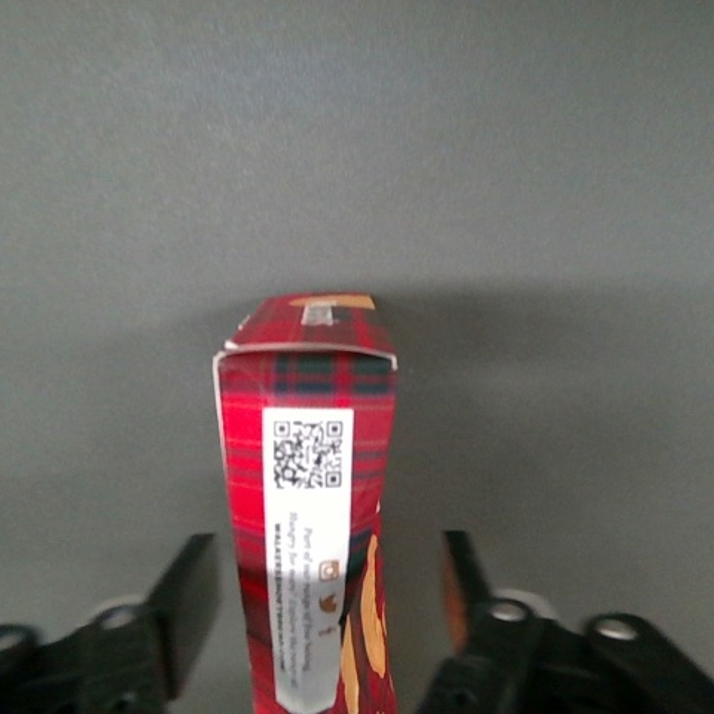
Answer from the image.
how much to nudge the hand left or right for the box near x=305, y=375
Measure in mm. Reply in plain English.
That's 1 millimeter left.
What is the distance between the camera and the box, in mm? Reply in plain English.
Its depth is about 122 millimeters.
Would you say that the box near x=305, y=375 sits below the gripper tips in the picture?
No.
